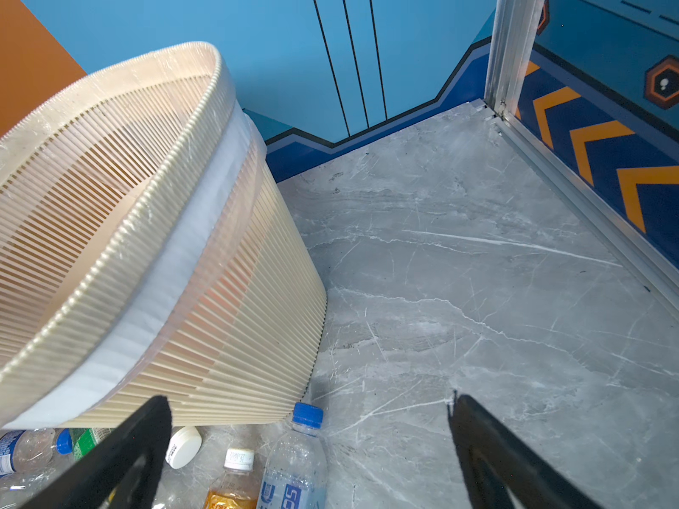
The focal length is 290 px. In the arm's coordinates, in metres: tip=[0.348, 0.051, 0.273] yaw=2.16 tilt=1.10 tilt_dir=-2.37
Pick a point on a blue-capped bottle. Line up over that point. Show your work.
Blue-capped bottle: at (295, 478)
Going straight down, the gripper lands at: (393, 441)
Offset right in the image ~ -0.089 m
Offset up in the image ~ -0.027 m
Image right, in the arm's axes = (cos(yaw), sin(yaw)) = (cos(2.16), sin(2.16)) = (-0.556, 0.831)
Image up, in the arm's axes = (-sin(yaw), cos(yaw)) = (-0.831, -0.556)
Move = offset right * image right + offset up * image up = -0.089 * (-0.556, 0.831) + (-0.027) * (-0.831, -0.556) = (0.072, -0.059) m
New position = tip + move = (0.348, 0.051) + (0.072, -0.059) = (0.420, -0.008) m
Distance to move = sqrt(0.072**2 + (-0.059)**2) = 0.093 m
Lined up already (within 0.02 m)? 0.093 >= 0.02, so no
